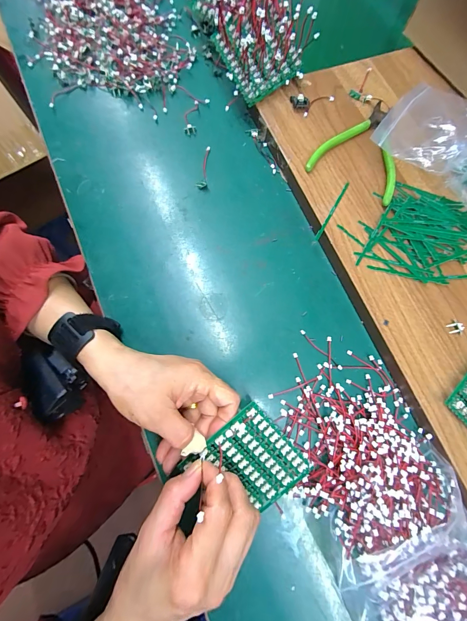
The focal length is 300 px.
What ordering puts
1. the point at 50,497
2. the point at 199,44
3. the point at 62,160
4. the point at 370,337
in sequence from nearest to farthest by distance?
1. the point at 50,497
2. the point at 370,337
3. the point at 62,160
4. the point at 199,44

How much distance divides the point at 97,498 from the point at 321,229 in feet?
1.351

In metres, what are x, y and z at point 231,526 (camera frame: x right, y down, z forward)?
(0.001, 0.151, 0.221)

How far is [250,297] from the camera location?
0.335 meters

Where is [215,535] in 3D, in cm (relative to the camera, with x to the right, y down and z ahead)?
(-1.0, 14.8, 20.9)

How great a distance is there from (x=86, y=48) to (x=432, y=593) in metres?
0.710

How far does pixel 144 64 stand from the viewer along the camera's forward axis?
15.78 inches

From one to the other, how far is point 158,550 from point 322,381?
191mm

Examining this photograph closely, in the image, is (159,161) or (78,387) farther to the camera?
(159,161)

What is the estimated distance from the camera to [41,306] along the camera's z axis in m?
0.284

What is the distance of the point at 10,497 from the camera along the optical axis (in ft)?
0.744

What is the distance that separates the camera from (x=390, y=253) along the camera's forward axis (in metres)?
0.314

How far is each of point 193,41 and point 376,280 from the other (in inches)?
17.65

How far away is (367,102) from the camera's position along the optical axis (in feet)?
1.211

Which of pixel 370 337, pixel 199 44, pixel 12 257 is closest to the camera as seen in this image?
pixel 12 257

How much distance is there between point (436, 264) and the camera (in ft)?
1.004

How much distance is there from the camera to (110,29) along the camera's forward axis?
405mm

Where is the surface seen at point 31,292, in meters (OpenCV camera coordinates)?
(-0.180, -0.018, 0.286)

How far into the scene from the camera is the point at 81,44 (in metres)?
0.409

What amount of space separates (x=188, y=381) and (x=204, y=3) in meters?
0.467

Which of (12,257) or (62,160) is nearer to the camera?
(12,257)

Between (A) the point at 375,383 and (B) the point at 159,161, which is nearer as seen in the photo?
(A) the point at 375,383

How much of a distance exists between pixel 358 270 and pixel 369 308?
4.3 centimetres
